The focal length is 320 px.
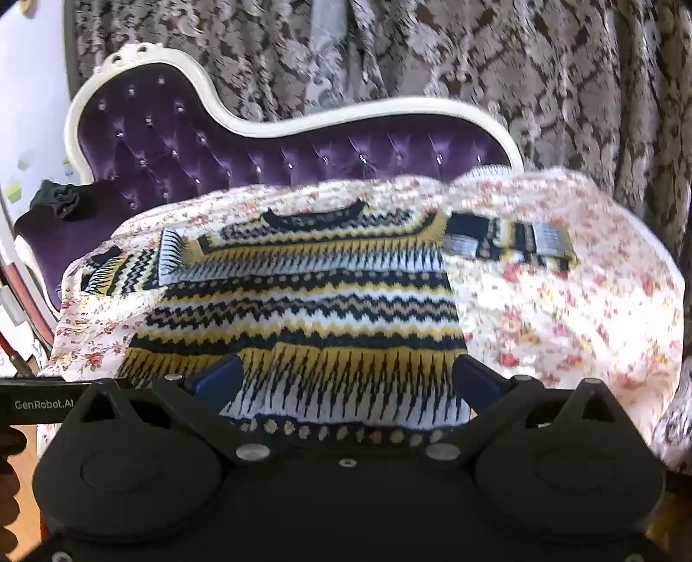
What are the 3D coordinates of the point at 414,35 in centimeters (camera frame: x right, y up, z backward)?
(14.7, 56.1, -55.9)

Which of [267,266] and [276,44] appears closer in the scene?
[267,266]

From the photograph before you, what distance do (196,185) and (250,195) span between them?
8.93 inches

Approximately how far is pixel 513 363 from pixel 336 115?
69.1cm

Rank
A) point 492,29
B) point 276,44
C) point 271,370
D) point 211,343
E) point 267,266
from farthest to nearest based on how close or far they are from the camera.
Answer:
point 276,44 → point 492,29 → point 267,266 → point 211,343 → point 271,370

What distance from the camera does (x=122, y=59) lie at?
595 mm

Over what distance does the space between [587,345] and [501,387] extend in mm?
300

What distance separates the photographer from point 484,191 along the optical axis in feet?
2.040

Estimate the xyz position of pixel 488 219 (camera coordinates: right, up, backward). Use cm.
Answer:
(22.1, 10.3, -47.5)

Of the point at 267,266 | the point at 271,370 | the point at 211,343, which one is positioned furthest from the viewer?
the point at 267,266

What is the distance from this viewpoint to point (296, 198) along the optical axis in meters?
0.665

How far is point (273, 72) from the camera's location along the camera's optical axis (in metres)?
0.713

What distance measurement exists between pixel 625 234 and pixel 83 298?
1050mm

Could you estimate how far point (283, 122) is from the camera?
751 millimetres

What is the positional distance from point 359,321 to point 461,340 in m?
0.104

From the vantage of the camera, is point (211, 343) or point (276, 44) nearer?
point (211, 343)

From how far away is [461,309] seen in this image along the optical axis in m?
0.344

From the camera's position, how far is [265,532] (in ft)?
0.122

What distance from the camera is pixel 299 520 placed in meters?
0.041

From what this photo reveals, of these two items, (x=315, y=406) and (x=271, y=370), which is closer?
(x=315, y=406)

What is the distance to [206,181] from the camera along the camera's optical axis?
79.9 centimetres

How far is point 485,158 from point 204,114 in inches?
29.20

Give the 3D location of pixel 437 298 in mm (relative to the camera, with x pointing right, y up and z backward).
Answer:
(97, -15, -351)
